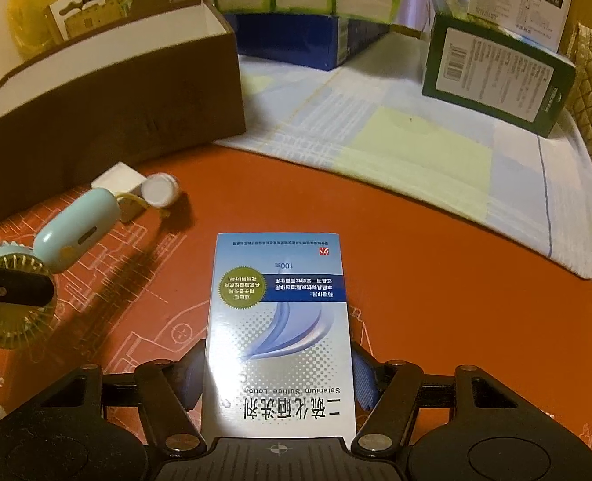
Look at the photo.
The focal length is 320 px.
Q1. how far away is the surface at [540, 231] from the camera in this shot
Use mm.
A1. 256 millimeters.

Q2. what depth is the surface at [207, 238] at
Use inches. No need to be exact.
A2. 10 inches.

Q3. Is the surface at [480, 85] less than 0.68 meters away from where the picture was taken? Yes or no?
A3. Yes.

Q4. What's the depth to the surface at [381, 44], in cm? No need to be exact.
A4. 50 centimeters.

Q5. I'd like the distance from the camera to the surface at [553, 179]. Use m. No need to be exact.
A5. 0.31 meters.

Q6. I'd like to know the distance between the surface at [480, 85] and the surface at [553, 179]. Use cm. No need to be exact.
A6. 15 centimeters.

